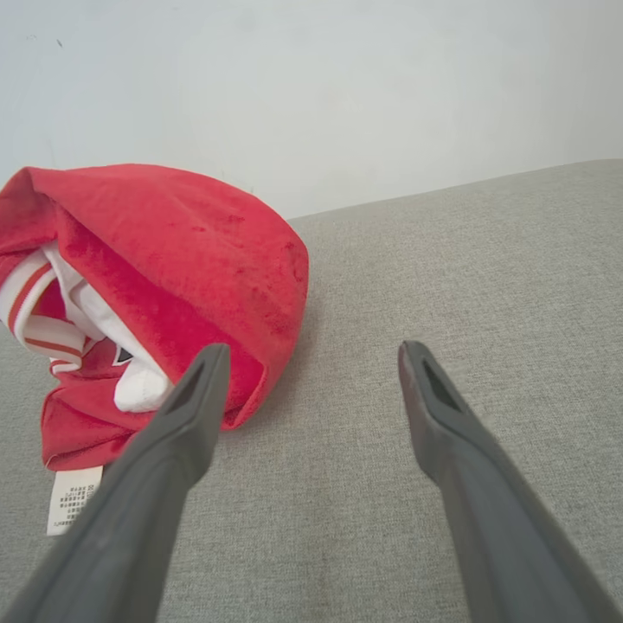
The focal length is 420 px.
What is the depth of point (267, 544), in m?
0.188
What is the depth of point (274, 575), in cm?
17.9
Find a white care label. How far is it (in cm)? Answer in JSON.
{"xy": [75, 483], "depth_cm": 22.1}
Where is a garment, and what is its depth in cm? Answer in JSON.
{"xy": [138, 262], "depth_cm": 19.5}
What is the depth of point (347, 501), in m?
0.194
